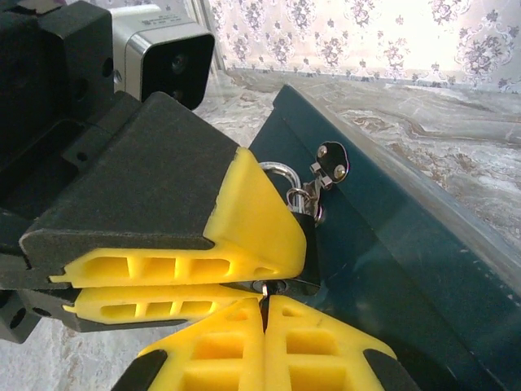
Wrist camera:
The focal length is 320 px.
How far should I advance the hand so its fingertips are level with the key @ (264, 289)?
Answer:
8 mm.
